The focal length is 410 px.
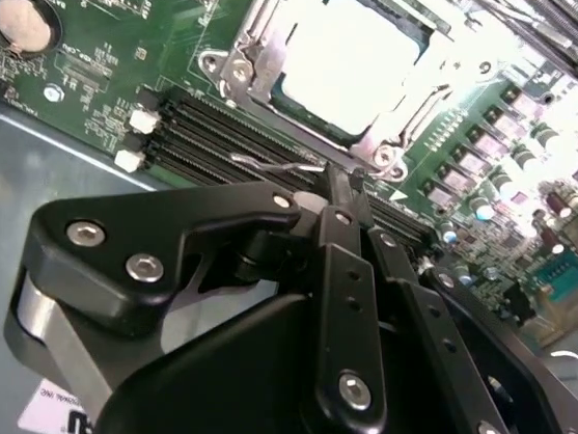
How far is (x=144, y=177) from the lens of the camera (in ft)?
0.64

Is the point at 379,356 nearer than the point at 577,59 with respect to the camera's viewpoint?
Yes

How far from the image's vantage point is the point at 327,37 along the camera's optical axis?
0.492ft

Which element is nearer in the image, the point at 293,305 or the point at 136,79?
the point at 293,305

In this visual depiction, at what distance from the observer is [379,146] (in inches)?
6.91

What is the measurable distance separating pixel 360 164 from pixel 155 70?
0.314ft

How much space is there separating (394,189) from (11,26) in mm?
170

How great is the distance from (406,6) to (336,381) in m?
0.14

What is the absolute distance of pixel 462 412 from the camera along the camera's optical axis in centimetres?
6.6

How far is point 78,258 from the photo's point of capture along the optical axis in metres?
0.07

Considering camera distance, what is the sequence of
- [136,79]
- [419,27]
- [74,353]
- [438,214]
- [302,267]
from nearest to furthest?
1. [74,353]
2. [302,267]
3. [419,27]
4. [136,79]
5. [438,214]

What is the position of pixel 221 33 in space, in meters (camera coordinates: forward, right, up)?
(0.159, -0.026, 0.071)

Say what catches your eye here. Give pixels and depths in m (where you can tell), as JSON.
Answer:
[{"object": "cpu cover", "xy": [246, 47], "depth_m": 0.157}, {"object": "coin battery", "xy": [22, 22], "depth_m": 0.156}, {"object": "thin wire locking lever", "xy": [266, 167]}]

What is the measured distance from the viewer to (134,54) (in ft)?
0.55

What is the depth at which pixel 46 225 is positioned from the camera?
7.1 cm

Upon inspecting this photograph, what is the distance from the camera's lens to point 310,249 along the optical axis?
4.22 inches

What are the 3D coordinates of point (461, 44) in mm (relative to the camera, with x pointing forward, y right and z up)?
(153, 66, 66)

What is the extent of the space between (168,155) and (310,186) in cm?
6.6
